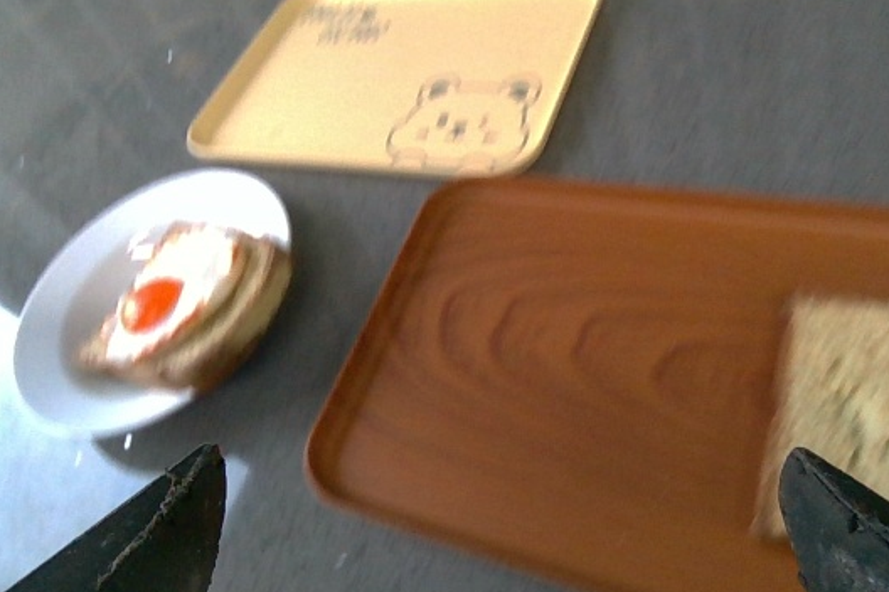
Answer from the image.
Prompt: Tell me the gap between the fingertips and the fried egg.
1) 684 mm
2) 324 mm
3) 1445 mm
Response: 2

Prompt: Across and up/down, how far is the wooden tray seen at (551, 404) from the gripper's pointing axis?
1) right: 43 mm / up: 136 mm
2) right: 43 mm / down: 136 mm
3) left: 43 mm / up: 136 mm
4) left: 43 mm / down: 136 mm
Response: 2

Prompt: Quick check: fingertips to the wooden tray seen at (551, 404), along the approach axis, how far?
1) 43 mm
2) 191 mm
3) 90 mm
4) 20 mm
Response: 2

